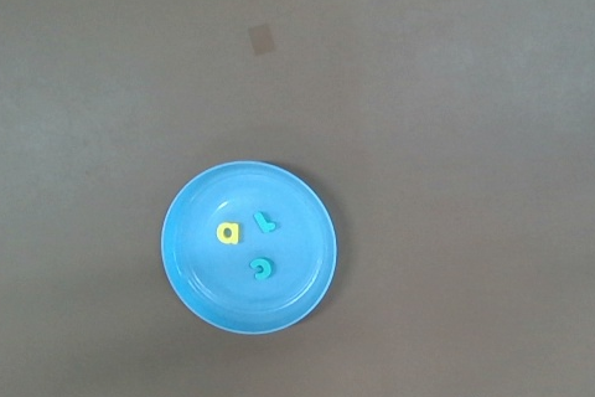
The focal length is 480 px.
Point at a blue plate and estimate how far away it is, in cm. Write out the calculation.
Position in the image: (257, 285)
Endpoints: (161, 247), (336, 247)
Size in the image = 336 - 161 = 175 px
Physical size ≈ 19.8 cm
Depth = focal length × physical size / size in the image = 480 × 19.8 / 175 = 54.3 cm
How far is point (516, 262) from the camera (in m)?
0.561
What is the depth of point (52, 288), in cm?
58.0
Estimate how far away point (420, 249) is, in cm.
56.1
